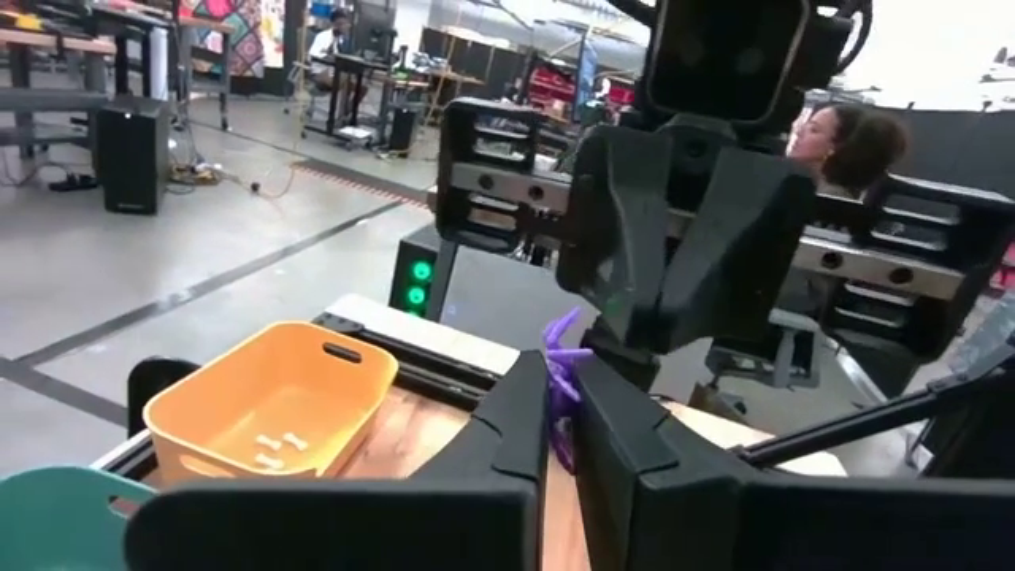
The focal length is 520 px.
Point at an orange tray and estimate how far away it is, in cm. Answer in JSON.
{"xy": [302, 383], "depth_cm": 55.1}
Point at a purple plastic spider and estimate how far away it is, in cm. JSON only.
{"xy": [565, 403], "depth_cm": 9.0}
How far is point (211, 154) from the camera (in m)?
4.159
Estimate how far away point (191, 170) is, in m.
3.539
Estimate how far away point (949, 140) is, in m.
2.864
